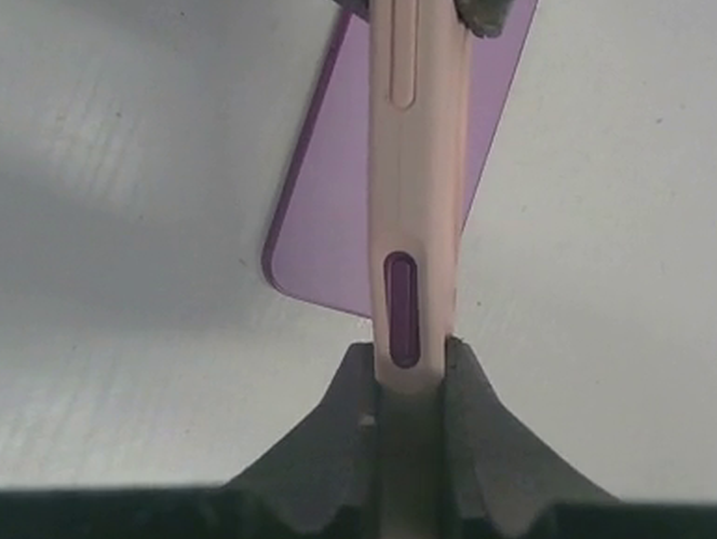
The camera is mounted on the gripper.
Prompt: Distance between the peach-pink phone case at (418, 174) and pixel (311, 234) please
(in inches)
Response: 5.6 in

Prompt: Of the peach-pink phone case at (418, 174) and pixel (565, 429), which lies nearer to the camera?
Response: The peach-pink phone case at (418, 174)

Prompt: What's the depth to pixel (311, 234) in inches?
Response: 9.9 in

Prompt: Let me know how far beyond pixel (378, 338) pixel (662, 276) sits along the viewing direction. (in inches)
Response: 8.6 in

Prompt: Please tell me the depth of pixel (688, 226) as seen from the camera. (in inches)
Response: 13.3 in

